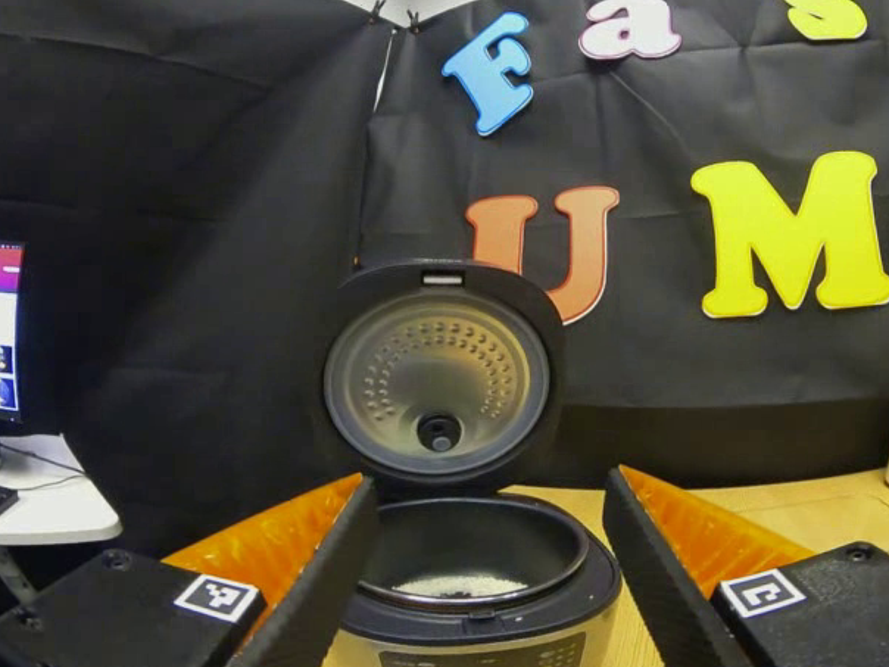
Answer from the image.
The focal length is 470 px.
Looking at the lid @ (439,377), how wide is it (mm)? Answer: 193 millimeters
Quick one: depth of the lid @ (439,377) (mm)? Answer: 369 millimeters
